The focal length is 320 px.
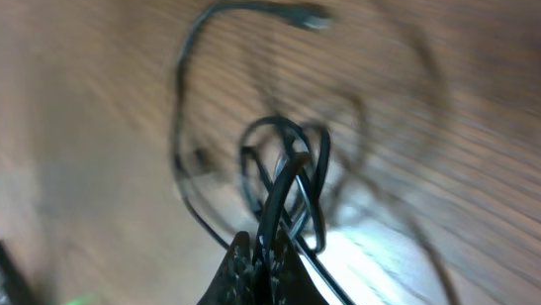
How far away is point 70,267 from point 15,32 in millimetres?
343

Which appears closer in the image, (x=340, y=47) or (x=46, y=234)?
(x=340, y=47)

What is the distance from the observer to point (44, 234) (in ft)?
1.47

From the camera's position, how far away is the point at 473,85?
0.481 ft

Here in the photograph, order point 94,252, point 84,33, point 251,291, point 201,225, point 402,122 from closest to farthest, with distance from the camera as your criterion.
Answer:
point 251,291 < point 402,122 < point 201,225 < point 84,33 < point 94,252

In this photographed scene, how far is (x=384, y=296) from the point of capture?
7.09 inches

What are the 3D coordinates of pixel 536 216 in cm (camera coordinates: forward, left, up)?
(14.0, -11.1, -2.7)

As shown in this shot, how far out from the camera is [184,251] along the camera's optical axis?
27.2 cm

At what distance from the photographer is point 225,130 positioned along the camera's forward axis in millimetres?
231

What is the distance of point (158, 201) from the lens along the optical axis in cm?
28.5

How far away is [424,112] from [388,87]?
0.02 metres

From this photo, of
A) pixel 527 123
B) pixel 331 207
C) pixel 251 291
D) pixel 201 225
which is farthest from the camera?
pixel 201 225

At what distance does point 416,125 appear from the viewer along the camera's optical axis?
0.16 m

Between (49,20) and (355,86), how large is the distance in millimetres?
390

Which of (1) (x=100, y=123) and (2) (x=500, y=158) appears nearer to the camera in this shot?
(2) (x=500, y=158)

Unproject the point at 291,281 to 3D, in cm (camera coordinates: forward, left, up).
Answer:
(7.1, -0.4, -2.8)

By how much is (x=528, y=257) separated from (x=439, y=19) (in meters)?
0.11

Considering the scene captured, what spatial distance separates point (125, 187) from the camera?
314 millimetres

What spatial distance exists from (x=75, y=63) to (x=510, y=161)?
0.39 m

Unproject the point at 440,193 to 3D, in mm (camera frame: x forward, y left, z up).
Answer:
(159, -82, -20)

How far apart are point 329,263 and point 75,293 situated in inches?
14.87

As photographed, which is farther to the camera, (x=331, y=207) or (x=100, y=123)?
(x=100, y=123)

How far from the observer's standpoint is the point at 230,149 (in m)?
0.23
